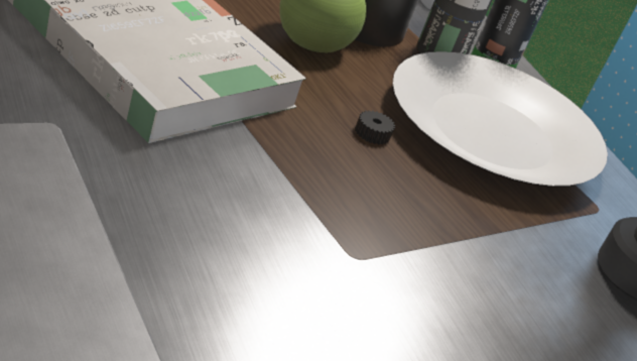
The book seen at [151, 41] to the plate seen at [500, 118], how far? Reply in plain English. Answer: About 34.5 cm, straight-line.
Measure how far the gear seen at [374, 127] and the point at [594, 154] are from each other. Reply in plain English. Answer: Approximately 21.8 cm.
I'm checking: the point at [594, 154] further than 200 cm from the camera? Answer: No.
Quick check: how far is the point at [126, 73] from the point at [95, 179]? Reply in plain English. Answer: 10.7 cm
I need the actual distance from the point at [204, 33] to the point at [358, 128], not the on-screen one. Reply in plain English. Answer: approx 15.7 cm
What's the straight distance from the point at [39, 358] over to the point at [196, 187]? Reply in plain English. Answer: It comes to 22.0 cm.
